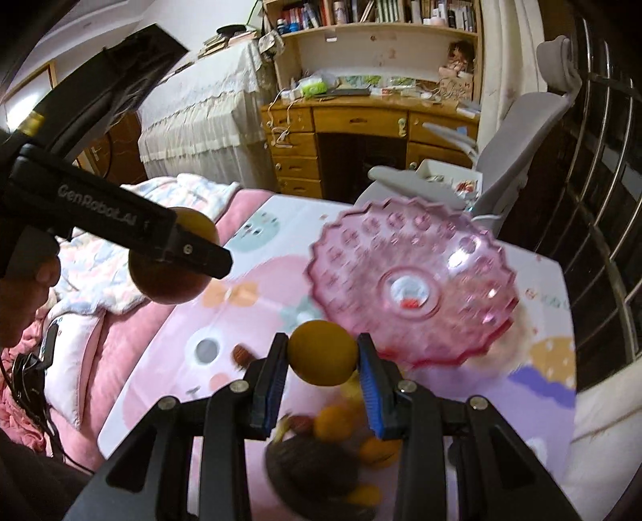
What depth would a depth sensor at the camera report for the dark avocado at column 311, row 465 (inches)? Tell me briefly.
6.7 in from the camera.
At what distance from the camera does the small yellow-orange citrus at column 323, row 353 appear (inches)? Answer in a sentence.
The camera is 4.2 in from the small yellow-orange citrus at column 323, row 353.
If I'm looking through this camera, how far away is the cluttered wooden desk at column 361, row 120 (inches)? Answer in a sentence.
It's about 39.5 in away.
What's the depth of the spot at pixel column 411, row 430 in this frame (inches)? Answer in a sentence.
The spot at pixel column 411, row 430 sits about 2.1 in away.
